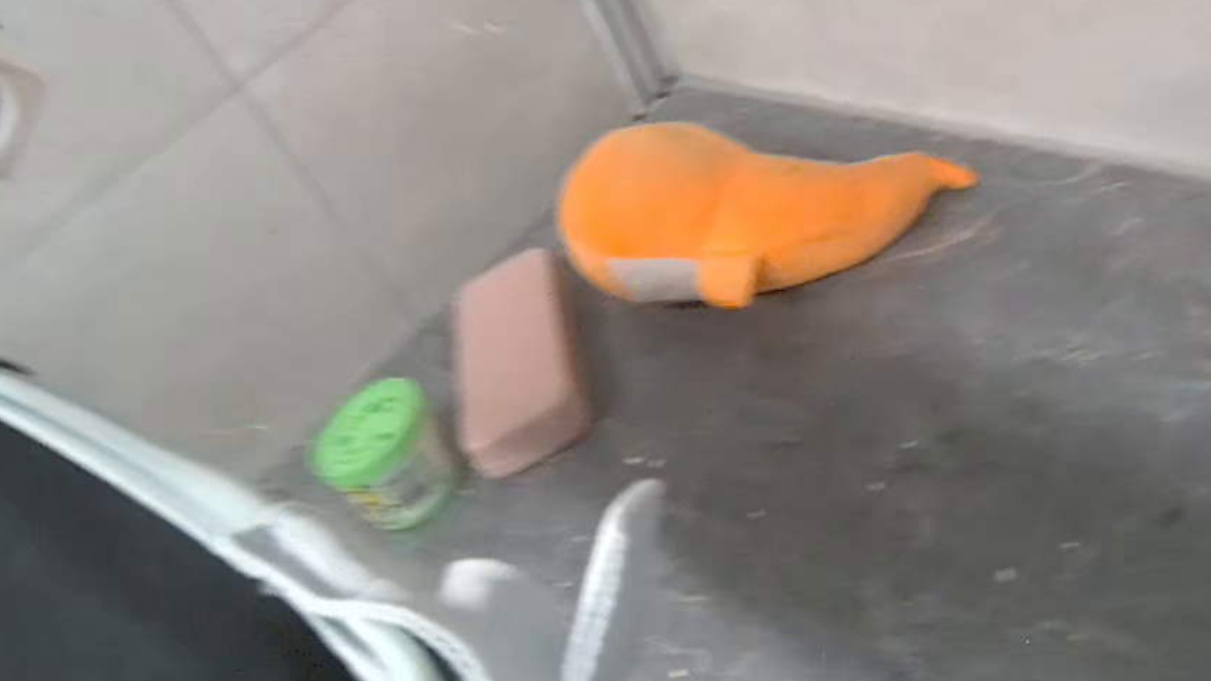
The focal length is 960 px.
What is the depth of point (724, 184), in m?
0.515
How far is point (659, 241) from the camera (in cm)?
51.1
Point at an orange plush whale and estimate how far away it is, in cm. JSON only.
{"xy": [724, 210], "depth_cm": 50.6}
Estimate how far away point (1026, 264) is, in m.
0.482
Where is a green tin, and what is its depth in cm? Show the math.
Pixel: (383, 433)
Edge pixels: (342, 404), (443, 505)
Size in the image = sqrt((443 - 342)^2 + (505 - 404)^2) = 143 px
Physical size: about 7.7 cm
Depth = focal length * physical size / size in the image = 960 * 7.7 / 143 = 51.7 cm
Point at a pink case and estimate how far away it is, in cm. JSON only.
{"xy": [523, 360], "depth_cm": 54.5}
